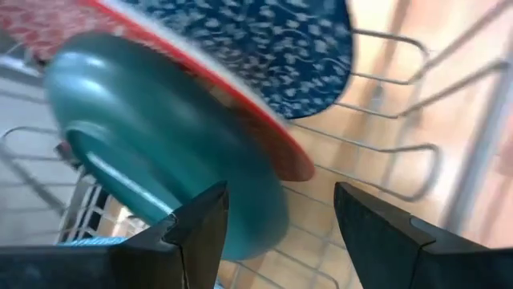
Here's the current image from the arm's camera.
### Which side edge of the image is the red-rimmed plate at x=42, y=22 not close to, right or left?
right

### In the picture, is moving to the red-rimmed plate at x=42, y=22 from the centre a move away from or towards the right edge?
away from

